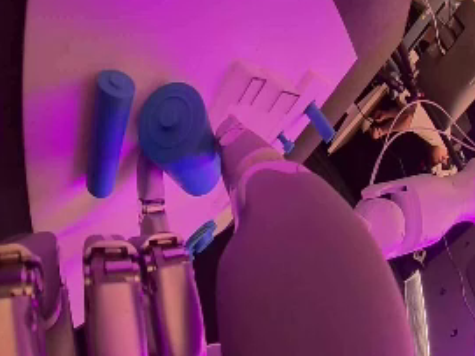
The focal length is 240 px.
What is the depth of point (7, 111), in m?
0.064
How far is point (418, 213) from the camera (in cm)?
31.8
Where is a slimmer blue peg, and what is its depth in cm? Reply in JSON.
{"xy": [109, 130], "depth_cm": 8.3}
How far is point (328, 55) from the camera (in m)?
0.209
